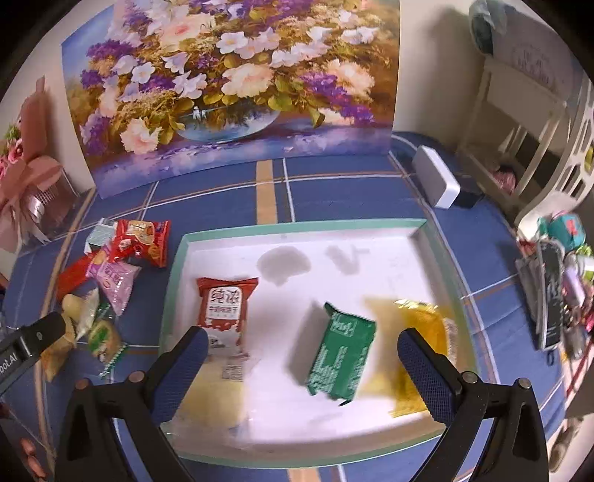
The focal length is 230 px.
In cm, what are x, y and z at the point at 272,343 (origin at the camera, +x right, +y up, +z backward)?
(-2.7, -7.8, -20.5)

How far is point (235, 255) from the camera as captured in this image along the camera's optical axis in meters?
0.26

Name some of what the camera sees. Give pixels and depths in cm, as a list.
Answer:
- white box [436, 182]: 28.7 cm
- red-white packet [223, 310]: 19.5 cm
- yellow packet [432, 326]: 17.0 cm
- flower painting [230, 85]: 25.5 cm
- green packet [340, 354]: 17.2 cm

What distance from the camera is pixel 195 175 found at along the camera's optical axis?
349 millimetres

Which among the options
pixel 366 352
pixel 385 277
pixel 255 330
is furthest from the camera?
pixel 385 277

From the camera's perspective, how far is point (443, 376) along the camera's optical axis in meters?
0.06

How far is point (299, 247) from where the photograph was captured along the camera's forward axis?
0.857 feet

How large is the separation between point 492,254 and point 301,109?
37.3cm

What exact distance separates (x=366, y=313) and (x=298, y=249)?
0.339 feet

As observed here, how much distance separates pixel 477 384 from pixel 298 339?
0.554ft

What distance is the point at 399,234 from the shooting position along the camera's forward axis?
0.27 m

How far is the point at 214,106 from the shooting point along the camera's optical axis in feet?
0.91

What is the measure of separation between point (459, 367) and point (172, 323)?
297mm

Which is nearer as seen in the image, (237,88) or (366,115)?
(237,88)

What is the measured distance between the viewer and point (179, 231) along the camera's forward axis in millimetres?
281

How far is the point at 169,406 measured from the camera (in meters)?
0.06

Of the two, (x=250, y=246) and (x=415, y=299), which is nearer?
(x=415, y=299)

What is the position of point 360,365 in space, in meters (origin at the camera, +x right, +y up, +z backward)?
(0.049, -0.085, -0.168)
